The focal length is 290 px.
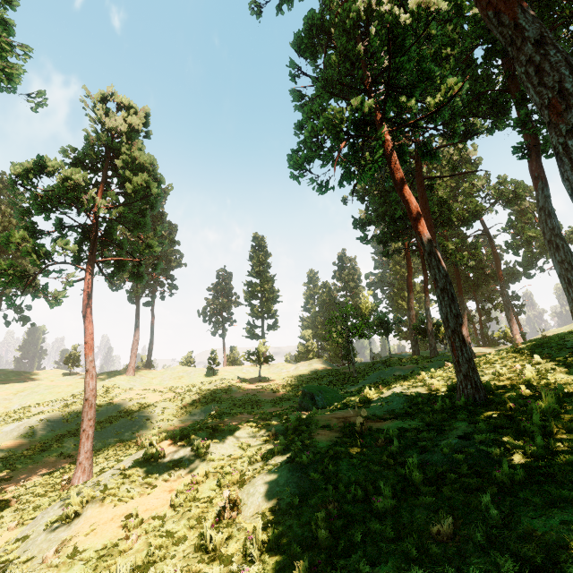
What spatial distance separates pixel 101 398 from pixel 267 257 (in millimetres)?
32718

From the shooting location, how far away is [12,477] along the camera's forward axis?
16.2 meters

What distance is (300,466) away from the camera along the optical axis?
748cm

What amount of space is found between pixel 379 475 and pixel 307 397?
11.2m

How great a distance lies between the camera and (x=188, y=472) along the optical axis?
9.45 metres

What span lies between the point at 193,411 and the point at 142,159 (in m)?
19.2

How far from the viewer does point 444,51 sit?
18594 millimetres

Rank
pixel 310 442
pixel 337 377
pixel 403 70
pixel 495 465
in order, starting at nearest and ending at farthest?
pixel 495 465, pixel 310 442, pixel 403 70, pixel 337 377

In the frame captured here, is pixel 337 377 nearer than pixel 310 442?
No

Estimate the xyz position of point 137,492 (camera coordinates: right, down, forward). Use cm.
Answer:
(-437, 604, 839)

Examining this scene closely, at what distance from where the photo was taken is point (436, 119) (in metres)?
14.3

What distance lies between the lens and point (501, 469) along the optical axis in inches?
186

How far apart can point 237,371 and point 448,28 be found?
142 ft

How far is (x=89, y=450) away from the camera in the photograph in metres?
14.0

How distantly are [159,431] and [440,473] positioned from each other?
20.6 meters

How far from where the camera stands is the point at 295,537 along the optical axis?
5.24 m

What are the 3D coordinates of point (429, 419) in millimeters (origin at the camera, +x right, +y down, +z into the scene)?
(4100, 3818, 8227)

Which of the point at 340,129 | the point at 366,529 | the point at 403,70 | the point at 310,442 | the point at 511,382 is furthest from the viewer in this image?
the point at 403,70

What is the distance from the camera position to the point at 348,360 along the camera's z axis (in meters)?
33.2

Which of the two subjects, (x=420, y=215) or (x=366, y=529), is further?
(x=420, y=215)

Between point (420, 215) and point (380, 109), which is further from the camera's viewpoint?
point (380, 109)

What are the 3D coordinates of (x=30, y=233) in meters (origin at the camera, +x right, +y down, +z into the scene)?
(-15.36, -3.20, 17.22)

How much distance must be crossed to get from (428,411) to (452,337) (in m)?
2.55
